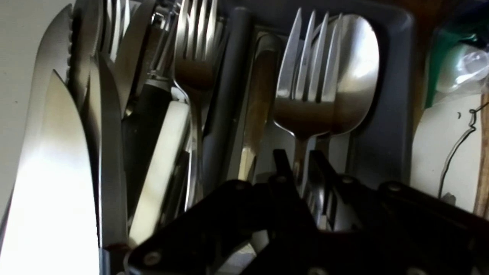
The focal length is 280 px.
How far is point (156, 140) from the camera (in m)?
0.18
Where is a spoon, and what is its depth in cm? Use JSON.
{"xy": [359, 76], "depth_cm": 18.6}
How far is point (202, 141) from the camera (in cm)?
18.5
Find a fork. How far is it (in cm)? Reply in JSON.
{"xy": [305, 115], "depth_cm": 18.3}
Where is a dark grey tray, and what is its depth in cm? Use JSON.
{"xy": [386, 126], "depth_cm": 17.9}
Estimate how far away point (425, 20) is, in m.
0.21
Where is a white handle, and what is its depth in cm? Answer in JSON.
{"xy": [160, 172], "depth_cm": 18.2}
